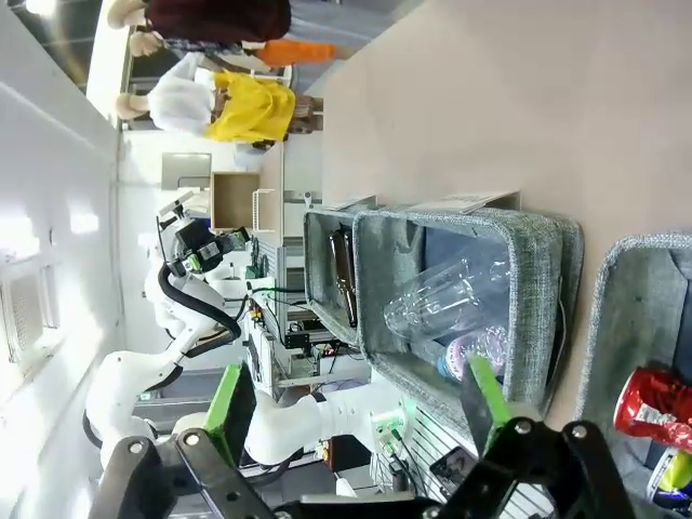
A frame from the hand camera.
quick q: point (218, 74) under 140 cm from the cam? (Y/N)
N
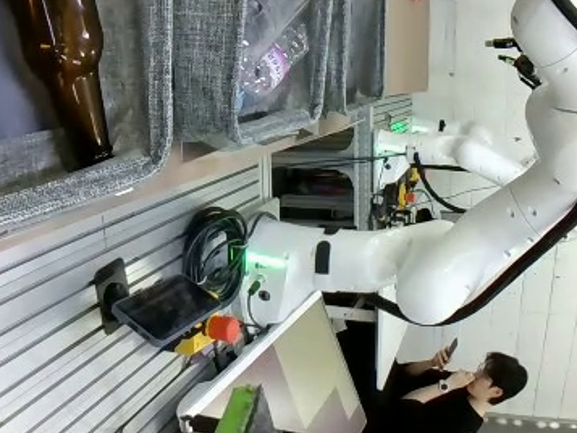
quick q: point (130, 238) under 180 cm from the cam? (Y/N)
Y
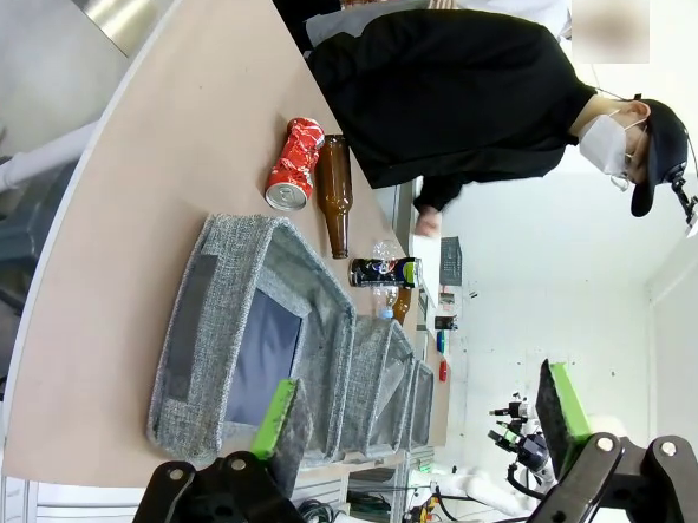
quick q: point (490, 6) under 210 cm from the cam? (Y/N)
Y
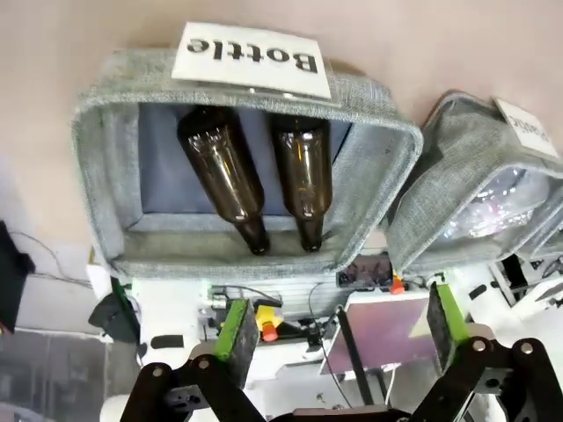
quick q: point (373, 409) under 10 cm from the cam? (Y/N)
Y
